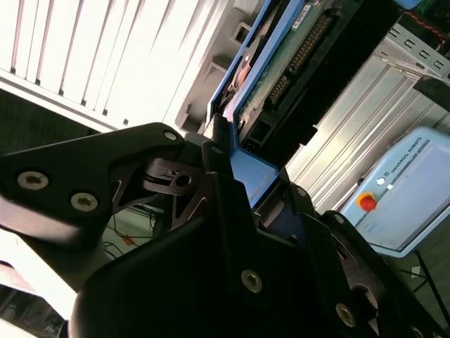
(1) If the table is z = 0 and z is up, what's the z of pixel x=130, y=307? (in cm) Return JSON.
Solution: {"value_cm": 45.2}
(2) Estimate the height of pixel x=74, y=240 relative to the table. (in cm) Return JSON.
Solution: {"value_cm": 43.7}
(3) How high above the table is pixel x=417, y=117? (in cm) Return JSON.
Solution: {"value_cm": 0.0}
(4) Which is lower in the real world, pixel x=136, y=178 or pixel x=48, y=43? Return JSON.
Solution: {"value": "pixel x=48, y=43"}
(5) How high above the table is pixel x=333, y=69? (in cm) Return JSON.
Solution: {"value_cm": 36.3}
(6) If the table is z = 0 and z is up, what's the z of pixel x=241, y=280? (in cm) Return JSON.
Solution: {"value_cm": 44.2}
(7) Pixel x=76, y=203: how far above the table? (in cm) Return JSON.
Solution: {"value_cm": 43.1}
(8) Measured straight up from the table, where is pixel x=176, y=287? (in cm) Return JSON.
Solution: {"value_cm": 44.5}
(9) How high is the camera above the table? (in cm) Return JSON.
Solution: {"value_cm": 48.4}
